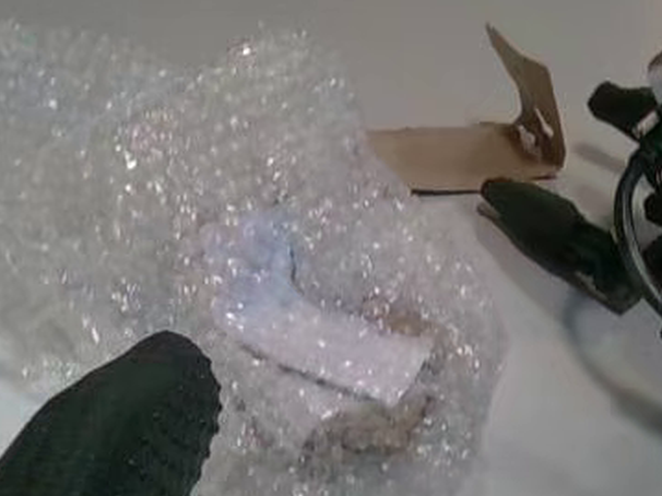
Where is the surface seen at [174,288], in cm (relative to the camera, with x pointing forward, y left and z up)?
(22.3, 4.6, -1.2)

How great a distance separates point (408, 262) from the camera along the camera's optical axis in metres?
0.263

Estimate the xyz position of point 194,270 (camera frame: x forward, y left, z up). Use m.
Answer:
(0.228, 0.040, -0.007)

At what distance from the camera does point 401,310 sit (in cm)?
24.8

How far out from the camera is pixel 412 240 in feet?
0.877

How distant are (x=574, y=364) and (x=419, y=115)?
18.6cm

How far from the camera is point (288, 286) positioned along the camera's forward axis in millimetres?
241

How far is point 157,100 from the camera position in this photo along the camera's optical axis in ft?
0.824

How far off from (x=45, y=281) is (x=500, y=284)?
0.559 feet

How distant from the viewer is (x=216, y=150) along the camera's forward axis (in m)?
0.249

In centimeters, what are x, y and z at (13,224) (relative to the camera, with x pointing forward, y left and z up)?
(21.4, 8.8, 0.6)

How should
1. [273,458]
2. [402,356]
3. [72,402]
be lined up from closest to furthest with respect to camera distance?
1. [72,402]
2. [273,458]
3. [402,356]

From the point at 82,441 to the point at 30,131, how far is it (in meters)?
0.178

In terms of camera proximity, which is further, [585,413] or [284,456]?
[585,413]

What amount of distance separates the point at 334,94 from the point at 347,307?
0.084m

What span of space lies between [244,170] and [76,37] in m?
0.070

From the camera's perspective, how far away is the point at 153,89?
255mm

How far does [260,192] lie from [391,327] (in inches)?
2.42

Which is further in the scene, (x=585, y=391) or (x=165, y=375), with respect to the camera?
(x=585, y=391)

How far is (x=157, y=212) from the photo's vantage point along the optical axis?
0.756 feet

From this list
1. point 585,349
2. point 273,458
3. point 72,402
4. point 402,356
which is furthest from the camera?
point 585,349

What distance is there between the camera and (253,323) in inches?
8.98

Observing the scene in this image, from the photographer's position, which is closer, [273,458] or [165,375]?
[165,375]
